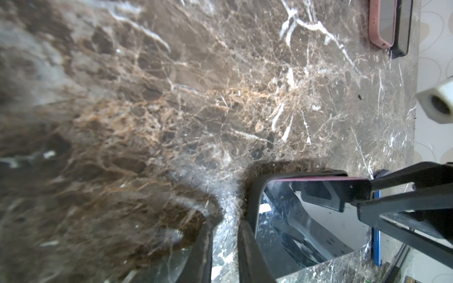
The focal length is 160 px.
TCP to the dark phone case located at (397, 51), side/vertical/depth components?
1) right by 30.9 centimetres; up by 9.5 centimetres; forward by 25.1 centimetres
2) left by 30.9 centimetres; down by 9.5 centimetres; forward by 25.1 centimetres
3) right by 30.9 centimetres; down by 9.5 centimetres; forward by 25.1 centimetres
4) left by 30.9 centimetres; up by 9.5 centimetres; forward by 25.1 centimetres

1

